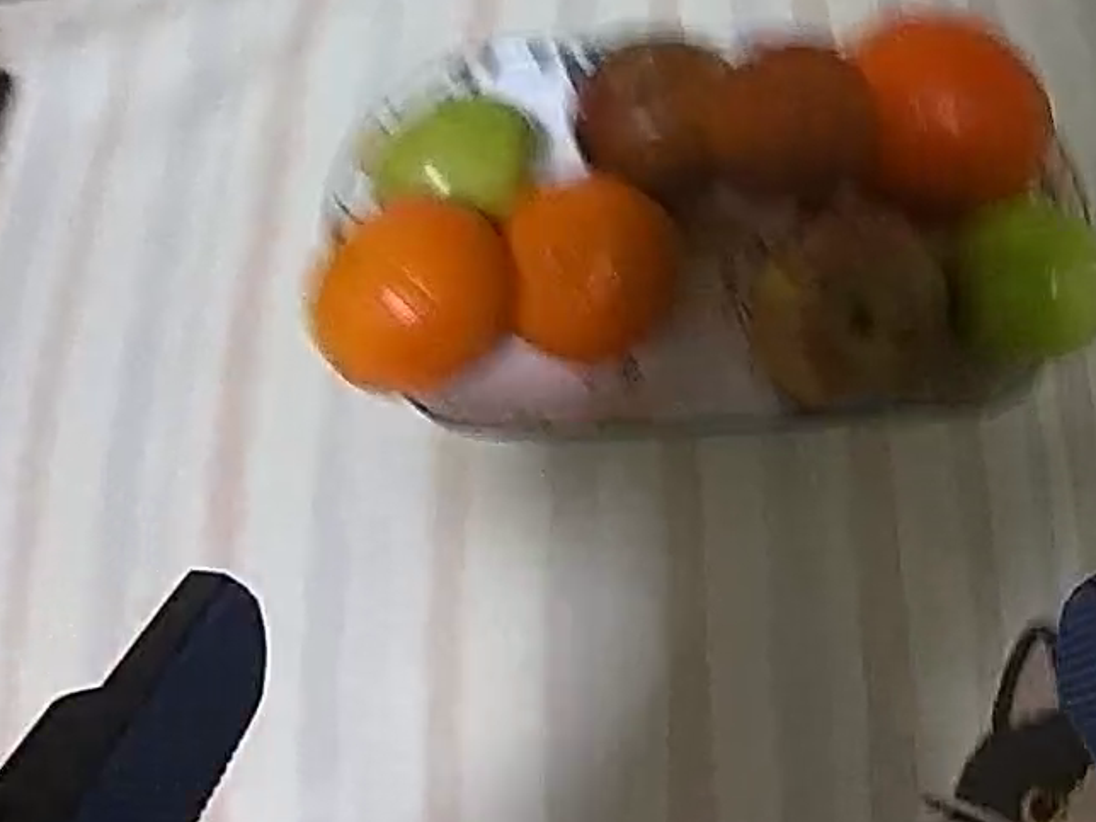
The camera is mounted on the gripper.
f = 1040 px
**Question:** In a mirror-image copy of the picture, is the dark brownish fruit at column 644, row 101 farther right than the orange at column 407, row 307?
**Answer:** No

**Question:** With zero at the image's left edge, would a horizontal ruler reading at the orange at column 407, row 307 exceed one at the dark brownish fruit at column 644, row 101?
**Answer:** No

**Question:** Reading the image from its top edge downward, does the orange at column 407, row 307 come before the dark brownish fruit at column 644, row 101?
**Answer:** No

